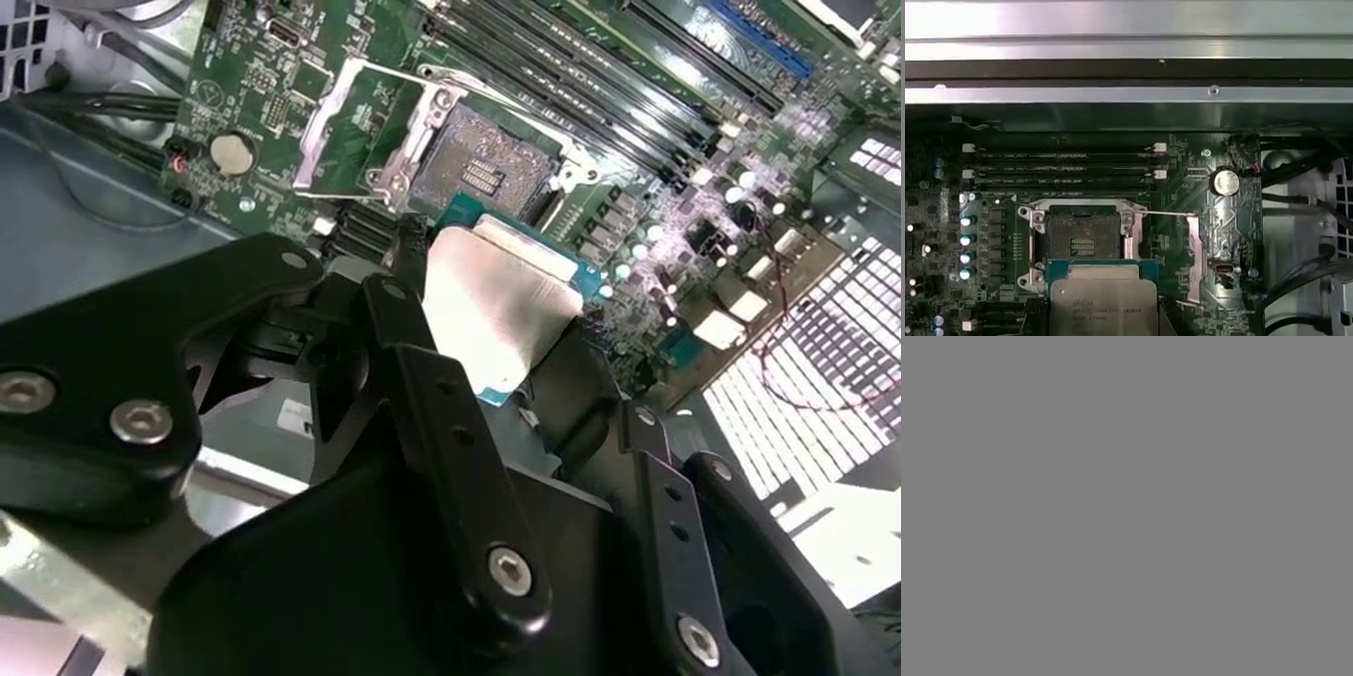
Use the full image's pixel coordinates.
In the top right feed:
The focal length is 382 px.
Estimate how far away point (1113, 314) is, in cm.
14.9
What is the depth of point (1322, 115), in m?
0.244
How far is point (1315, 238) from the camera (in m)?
0.312
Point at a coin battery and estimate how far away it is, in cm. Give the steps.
Pixel: (1224, 181)
Edge pixels: (1208, 181), (1239, 181)
Size in the image = 1239 − 1208 = 31 px
True size ≈ 2.4 cm
Distance from the camera = focal length × true size ÷ size in the image = 382 × 2.4 ÷ 31 = 29.6 cm
